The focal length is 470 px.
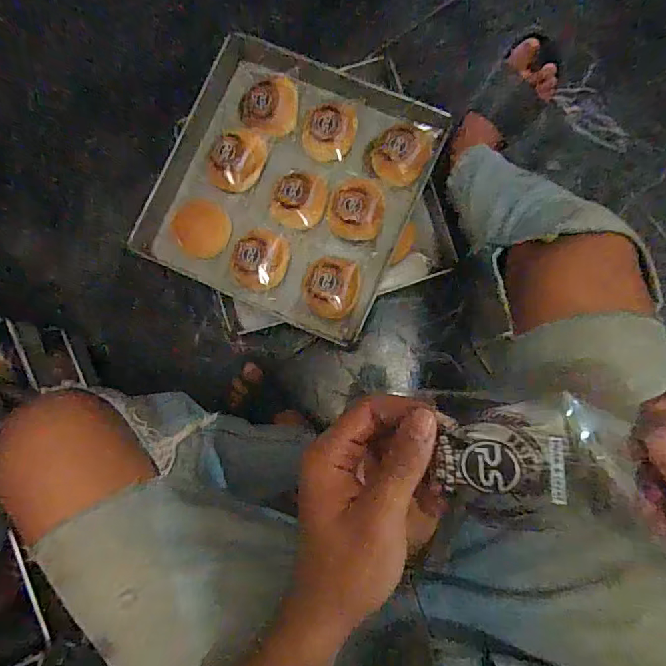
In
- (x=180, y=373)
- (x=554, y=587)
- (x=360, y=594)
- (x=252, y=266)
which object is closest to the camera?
(x=360, y=594)

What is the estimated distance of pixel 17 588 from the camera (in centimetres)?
49.2

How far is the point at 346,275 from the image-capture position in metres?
0.758

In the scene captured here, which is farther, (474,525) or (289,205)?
(289,205)

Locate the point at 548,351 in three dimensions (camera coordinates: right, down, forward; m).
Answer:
(0.181, 0.015, 0.396)

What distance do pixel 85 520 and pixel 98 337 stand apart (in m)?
0.481

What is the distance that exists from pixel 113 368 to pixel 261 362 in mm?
252

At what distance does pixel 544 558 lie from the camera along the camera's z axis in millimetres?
364

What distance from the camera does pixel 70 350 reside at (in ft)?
2.457

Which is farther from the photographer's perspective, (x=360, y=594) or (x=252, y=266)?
(x=252, y=266)

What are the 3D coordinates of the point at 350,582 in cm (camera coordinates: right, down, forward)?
(0.9, 12.5, 23.6)

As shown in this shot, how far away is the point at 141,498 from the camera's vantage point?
39.1 cm

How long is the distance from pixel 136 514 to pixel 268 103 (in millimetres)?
680

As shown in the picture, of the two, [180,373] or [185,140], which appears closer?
[185,140]

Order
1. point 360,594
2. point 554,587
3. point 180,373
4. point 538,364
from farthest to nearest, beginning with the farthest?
point 180,373
point 538,364
point 554,587
point 360,594

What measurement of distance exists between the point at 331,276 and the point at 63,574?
1.688 ft

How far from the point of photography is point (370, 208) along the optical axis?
77.0cm

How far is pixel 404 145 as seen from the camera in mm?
769

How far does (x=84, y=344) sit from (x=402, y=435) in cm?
68.0

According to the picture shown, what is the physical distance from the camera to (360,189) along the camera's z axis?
77.1 centimetres

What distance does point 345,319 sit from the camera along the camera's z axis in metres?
0.768

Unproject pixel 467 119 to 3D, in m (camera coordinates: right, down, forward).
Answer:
(0.224, -0.357, 0.787)

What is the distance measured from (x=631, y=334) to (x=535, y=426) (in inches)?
7.37
